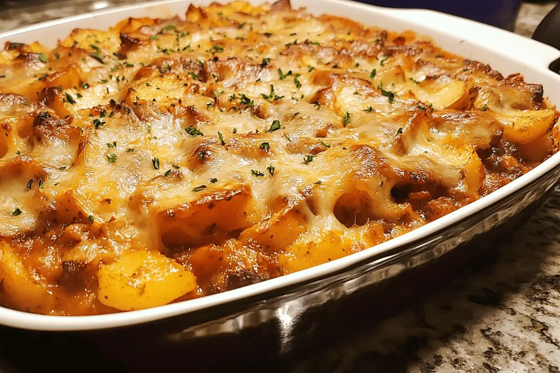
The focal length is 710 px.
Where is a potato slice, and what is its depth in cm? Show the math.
Position in the image: (142, 280)
Opposite edges: (98, 285), (194, 277)
Span in pixels = sqrt((194 - 98)**2 + (285 - 277)**2) = 96 px
Real span ~ 4.1 cm
Depth = focal length * real span / span in pixels = 710 * 4.1 / 96 = 30.3 cm
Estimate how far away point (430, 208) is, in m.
0.36
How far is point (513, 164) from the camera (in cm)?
40.2
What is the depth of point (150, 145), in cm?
37.6
